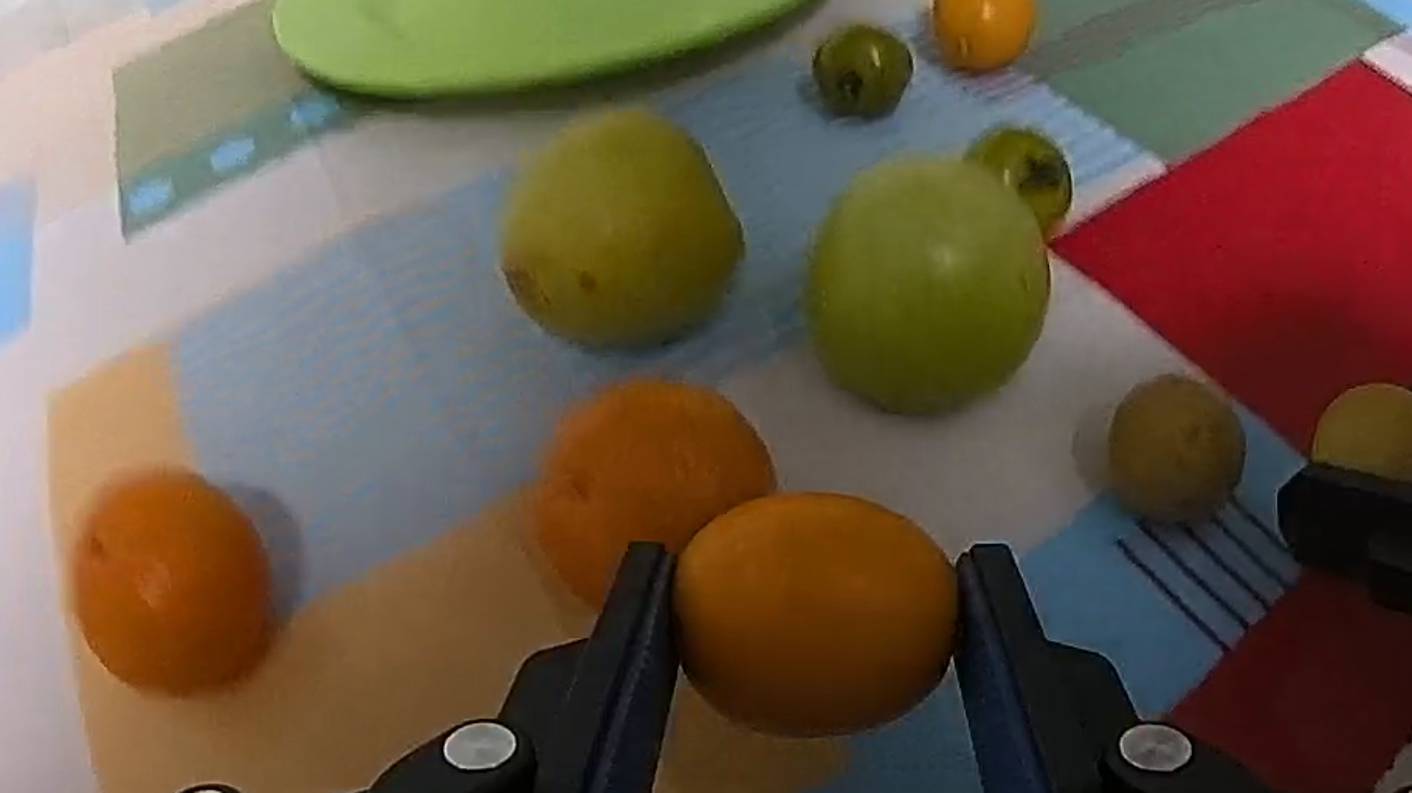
1. Looking at a see-through print of this image from the printed side, is the large yellow-green fruit at 614,230 to the left or right of the large orange at 168,578?
right
2. Suppose a straight sweep across the picture passes the large orange at 168,578 and then the large yellow-green fruit at 614,230. Does it end on the right or left side?
right
